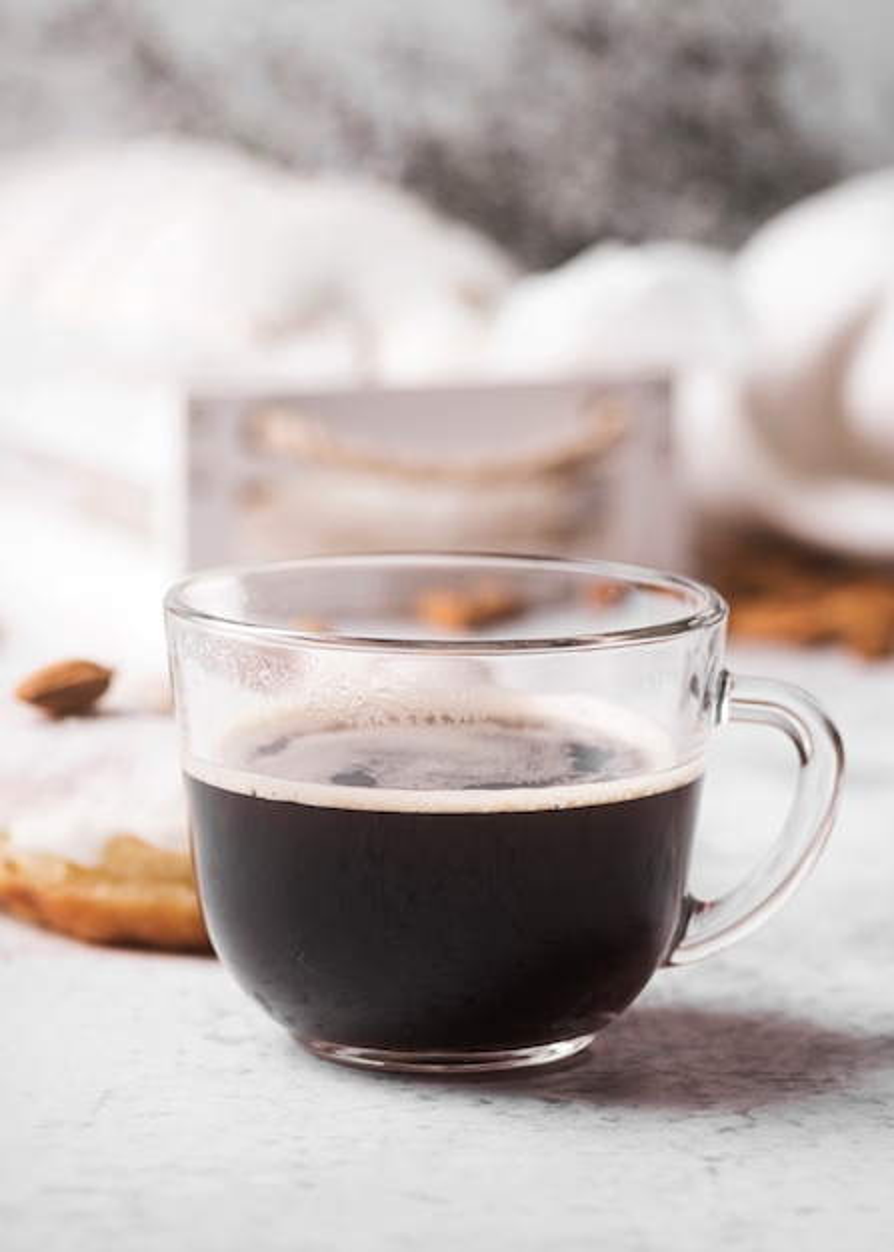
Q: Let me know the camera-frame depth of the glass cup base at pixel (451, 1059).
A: Around 54.9 centimetres
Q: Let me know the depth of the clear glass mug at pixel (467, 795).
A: Around 52.2 centimetres
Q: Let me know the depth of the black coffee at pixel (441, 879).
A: Around 52.5 centimetres
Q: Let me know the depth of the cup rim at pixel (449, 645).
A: Around 52.3 centimetres
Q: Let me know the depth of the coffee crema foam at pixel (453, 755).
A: Around 53.4 centimetres
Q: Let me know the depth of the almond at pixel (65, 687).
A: Around 63.5 centimetres
